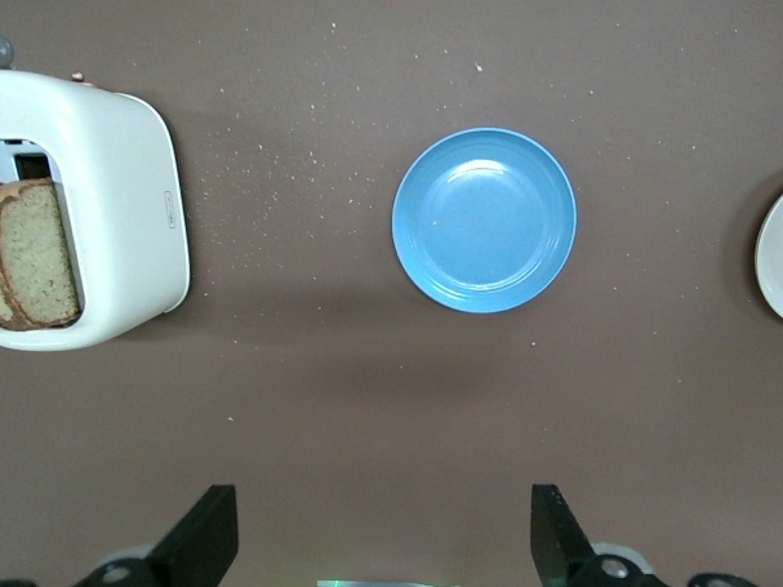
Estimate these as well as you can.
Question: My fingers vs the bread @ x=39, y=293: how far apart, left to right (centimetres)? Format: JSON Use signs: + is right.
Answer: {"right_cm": -27.2}

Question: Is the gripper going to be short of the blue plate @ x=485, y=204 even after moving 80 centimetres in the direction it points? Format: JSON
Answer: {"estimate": false}

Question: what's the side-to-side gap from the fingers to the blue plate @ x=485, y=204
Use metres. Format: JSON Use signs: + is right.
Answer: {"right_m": 0.084}

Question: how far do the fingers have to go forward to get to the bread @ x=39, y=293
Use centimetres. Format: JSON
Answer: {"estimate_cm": 20.9}

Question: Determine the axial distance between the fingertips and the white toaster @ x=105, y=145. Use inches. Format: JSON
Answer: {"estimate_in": 10.2}

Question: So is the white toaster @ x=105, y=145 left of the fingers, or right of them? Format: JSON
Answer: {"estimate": "left"}

